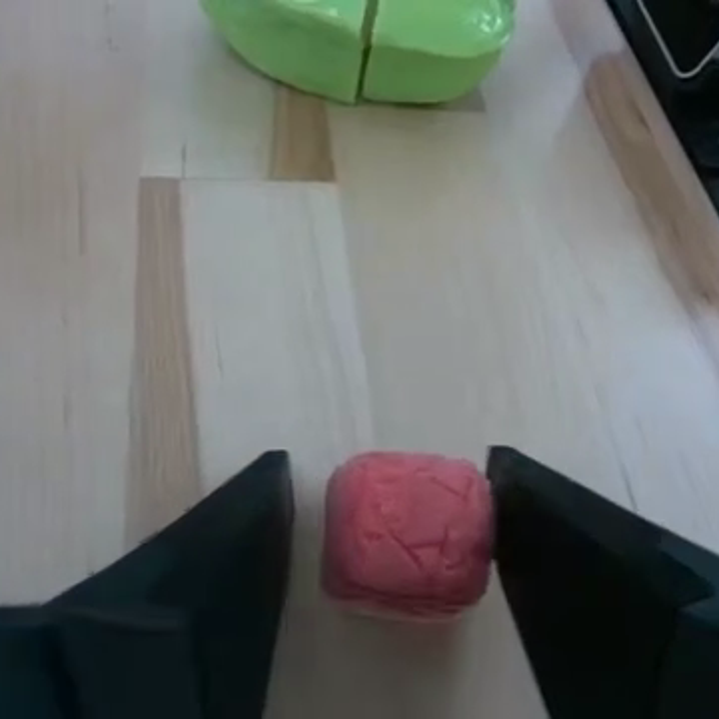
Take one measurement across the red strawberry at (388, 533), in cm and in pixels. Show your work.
True size ≈ 2.4 cm
Edge pixels: (325, 528), (492, 542)
Size in the image = √((492 - 325)² + (542 - 528)²) = 168 px
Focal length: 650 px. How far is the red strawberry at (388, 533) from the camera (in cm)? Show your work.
Depth = focal length · true size / size in the image = 650 · 2.4 / 168 = 9.3 cm
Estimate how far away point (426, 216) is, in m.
0.155
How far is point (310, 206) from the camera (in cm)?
15.0
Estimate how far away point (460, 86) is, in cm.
15.8
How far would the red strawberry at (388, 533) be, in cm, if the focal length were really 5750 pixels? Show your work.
Depth = focal length · true size / size in the image = 5750 · 2.4 / 168 = 82.1 cm
